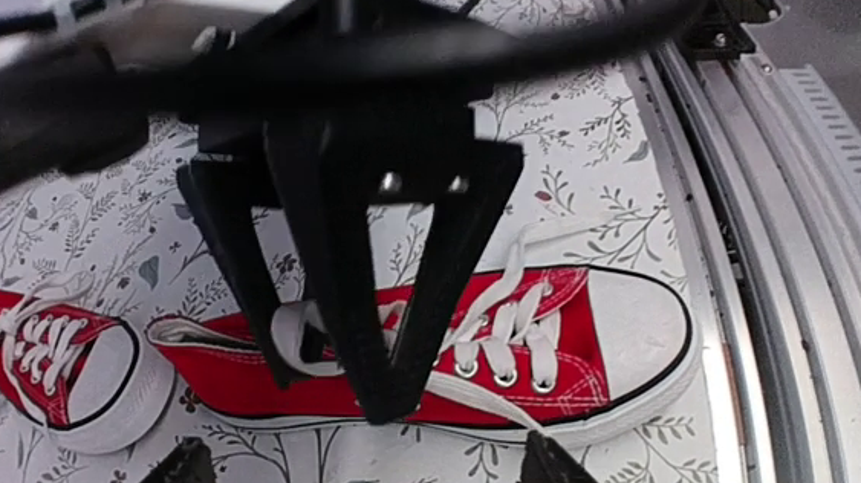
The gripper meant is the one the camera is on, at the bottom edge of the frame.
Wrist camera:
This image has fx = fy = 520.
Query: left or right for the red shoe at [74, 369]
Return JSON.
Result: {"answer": "left"}
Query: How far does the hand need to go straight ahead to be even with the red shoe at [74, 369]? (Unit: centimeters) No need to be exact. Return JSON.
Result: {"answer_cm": 13}
